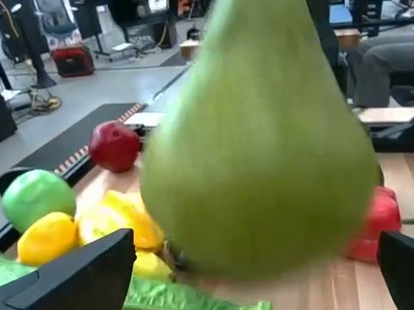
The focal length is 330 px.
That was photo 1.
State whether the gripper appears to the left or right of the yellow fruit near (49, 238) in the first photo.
right

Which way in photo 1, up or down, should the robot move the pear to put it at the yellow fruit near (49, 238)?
down

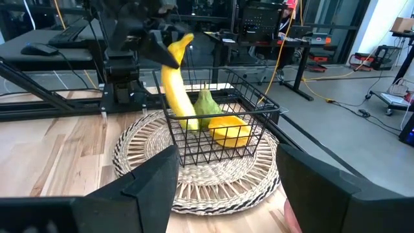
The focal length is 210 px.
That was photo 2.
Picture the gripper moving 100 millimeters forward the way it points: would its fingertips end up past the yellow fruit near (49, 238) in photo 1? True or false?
false

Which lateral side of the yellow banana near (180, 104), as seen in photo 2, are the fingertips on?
right

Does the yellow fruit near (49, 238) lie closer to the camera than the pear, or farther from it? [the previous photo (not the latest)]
farther

